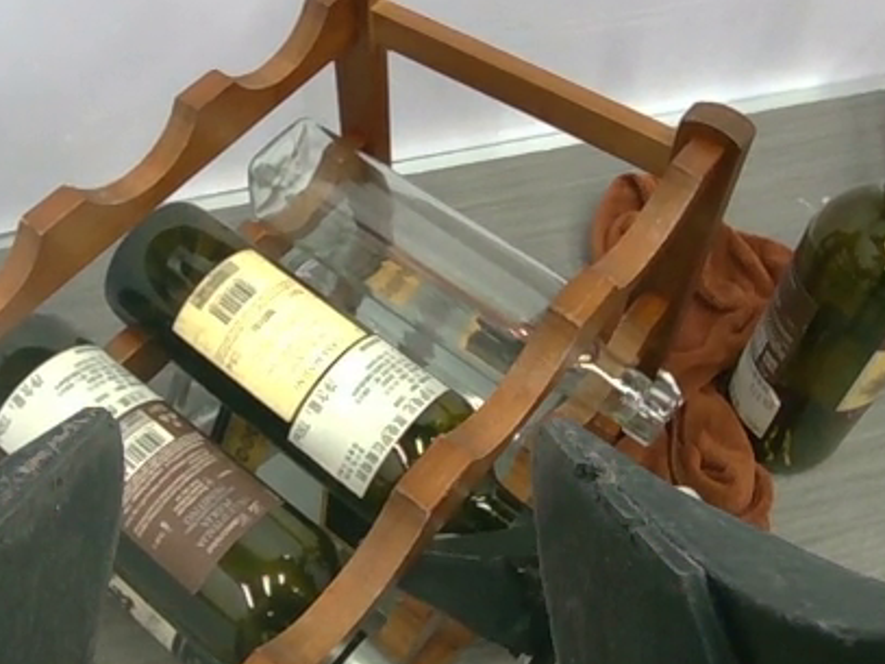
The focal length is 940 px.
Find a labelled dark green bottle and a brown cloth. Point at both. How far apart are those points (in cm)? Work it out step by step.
Labelled dark green bottle: at (348, 406), depth: about 42.5 cm
Brown cloth: at (701, 456), depth: about 56.2 cm
Difference in the image plane: about 21.7 cm
Depth difference = 56.2 - 42.5 = 13.7 cm
Total distance = sqrt(difference in the image plane^2 + depth difference^2) = sqrt(21.7^2 + 13.7^2) = 25.7 cm
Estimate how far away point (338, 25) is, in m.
0.491
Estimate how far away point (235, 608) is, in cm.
38.1
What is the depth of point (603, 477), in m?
0.111
